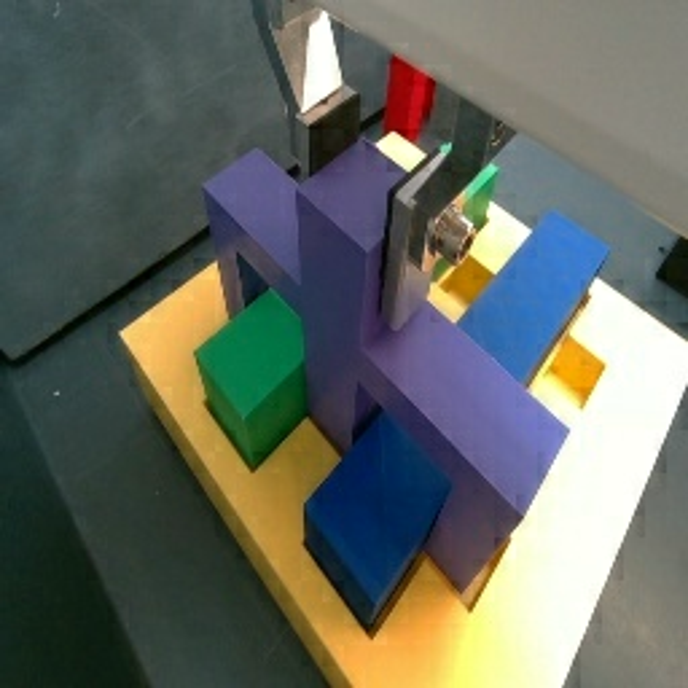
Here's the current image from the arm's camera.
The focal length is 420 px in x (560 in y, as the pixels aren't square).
If I'm looking through this camera, how far away is the spot at pixel 256,267?
1: 9 centimeters
2: 18 centimeters
=> 2
Is the spot at pixel 442,55 farther from the camera than the spot at pixel 595,444, or is it the other way around?
1: the spot at pixel 442,55
2: the spot at pixel 595,444
=> 2
Guess how far the spot at pixel 98,546 is from the lens.
1: 15 centimeters
2: 23 centimeters
=> 2
The spot at pixel 482,173 vs the spot at pixel 224,517: how much deeper into the scene is the first?
1: 6 centimeters
2: 9 centimeters
3: 4 centimeters
=> 3
Need depth of the spot at pixel 589,388 from the camera.
1: 40 centimeters
2: 24 centimeters
=> 2
Roughly how far is the spot at pixel 589,388 from the spot at pixel 98,546 in the actual scene?
1: 28 centimeters
2: 47 centimeters
3: 78 centimeters
4: 17 centimeters
=> 1
